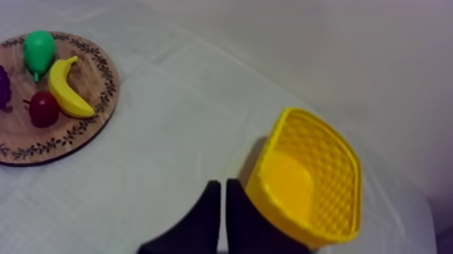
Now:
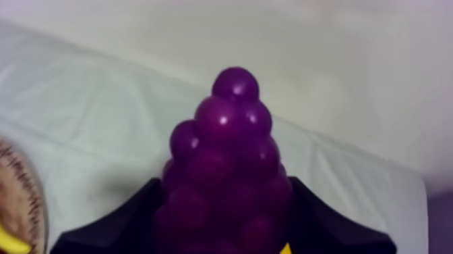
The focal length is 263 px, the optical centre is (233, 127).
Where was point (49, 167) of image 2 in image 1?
[128, 70]
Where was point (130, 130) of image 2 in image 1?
[202, 71]
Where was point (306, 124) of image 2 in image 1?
[331, 115]
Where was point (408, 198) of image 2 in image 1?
[414, 203]
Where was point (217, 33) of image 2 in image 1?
[281, 23]
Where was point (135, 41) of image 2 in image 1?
[216, 20]
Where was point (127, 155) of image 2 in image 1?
[197, 84]
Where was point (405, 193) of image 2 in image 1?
[411, 198]
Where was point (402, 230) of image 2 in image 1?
[412, 225]
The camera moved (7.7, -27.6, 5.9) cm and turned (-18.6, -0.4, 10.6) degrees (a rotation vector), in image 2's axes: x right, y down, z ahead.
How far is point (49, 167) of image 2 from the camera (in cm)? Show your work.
Match in image 1: (128, 70)
Lens distortion: too large to triangulate
Depth: about 34.9 cm
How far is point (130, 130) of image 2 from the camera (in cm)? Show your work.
Match in image 1: (202, 71)
Lens distortion: too large to triangulate
Depth: about 42.5 cm
